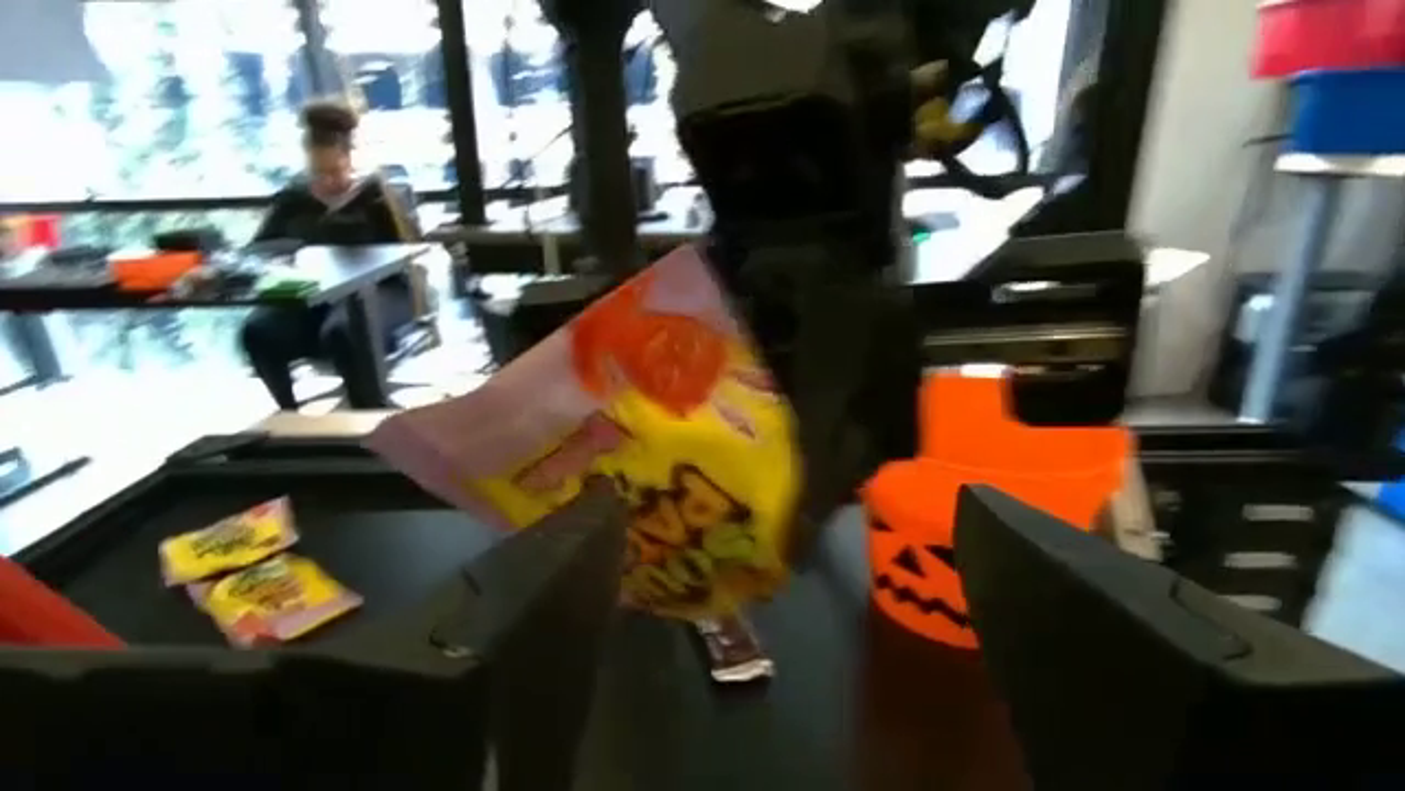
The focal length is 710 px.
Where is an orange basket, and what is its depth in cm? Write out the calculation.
Position in the image: (148, 273)
Endpoints: (113, 272), (185, 272)
Span in pixels = 185 − 113 = 72 px
Real span ≈ 17.0 cm
Distance = focal length × real span ÷ span in pixels = 710 × 17.0 ÷ 72 = 167.6 cm
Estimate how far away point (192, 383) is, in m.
2.930
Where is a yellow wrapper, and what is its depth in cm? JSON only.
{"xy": [275, 600], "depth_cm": 42.2}
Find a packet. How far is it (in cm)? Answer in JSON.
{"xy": [203, 552], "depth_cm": 47.4}
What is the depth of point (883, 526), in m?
0.392
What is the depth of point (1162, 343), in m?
2.951
